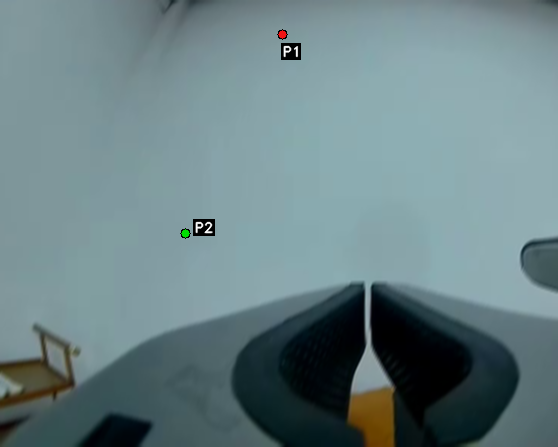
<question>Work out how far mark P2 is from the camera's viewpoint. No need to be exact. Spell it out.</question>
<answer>eighty-nine centimetres</answer>
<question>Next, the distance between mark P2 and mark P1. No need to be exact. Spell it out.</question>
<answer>ninety-nine centimetres</answer>
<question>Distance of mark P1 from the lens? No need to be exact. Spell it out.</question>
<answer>ninety-one centimetres</answer>
